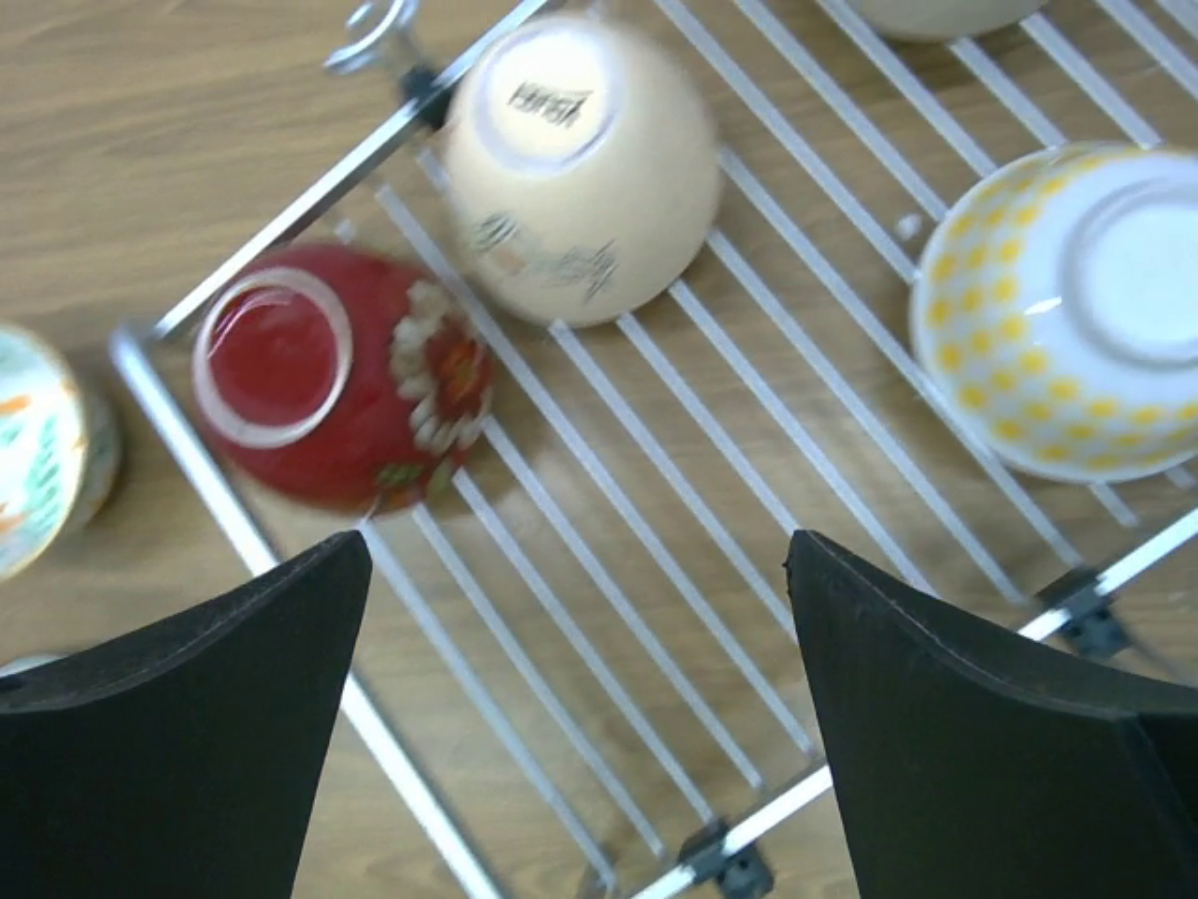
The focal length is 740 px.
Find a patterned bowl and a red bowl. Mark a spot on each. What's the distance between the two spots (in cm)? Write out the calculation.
Patterned bowl: at (1054, 309), depth ≈ 22.2 cm
Red bowl: at (343, 375), depth ≈ 24.6 cm
Difference in the image plane ≈ 22.6 cm
Depth difference = 24.6 − 22.2 = 2.4 cm
Distance = √(difference in the image plane² + depth difference²) = √(22.6² + 2.4²) = 22.7 cm
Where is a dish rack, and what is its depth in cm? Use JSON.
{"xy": [659, 448], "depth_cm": 33.5}
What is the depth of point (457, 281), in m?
0.355
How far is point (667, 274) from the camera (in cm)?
28.4
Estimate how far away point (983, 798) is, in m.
0.070
